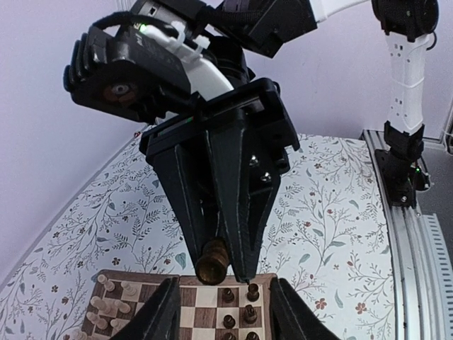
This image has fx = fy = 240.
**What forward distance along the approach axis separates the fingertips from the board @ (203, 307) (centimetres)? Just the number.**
11.6

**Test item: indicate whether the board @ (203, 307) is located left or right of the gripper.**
left

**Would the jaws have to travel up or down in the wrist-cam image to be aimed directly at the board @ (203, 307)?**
down

